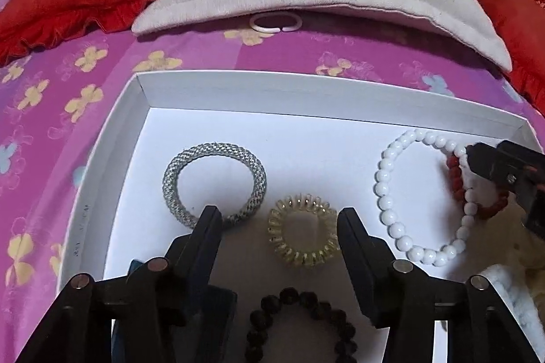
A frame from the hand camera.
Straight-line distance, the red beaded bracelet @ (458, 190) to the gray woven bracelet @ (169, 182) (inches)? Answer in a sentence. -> The segment joining the red beaded bracelet @ (458, 190) and the gray woven bracelet @ (169, 182) has a length of 7.4 in.
